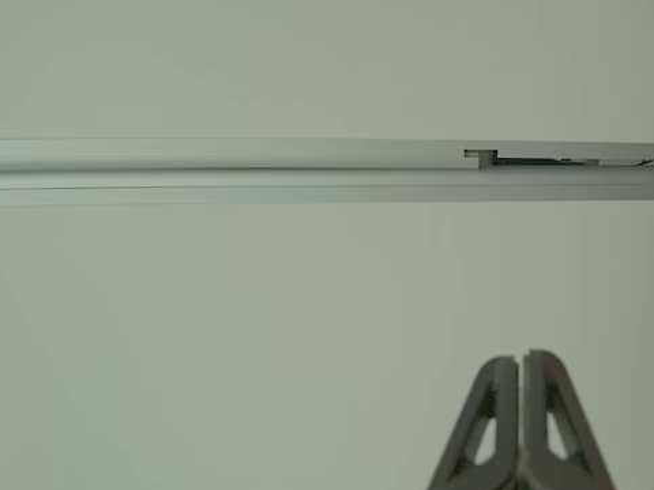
whether the spot at (83, 370) is farther from the viewer than the spot at (195, 86) -> Yes.
Is the spot at (45, 236) more distant from the camera than 50 centimeters? -> Yes.
Need depth of the spot at (12, 100) from the camera. -> Approximately 65.3 centimeters.
Distance between the spot at (12, 100) and the spot at (195, 86) please -> Approximately 15.6 centimeters.
The spot at (45, 236) from the spot at (83, 370), distance? -> Approximately 14.5 centimeters.
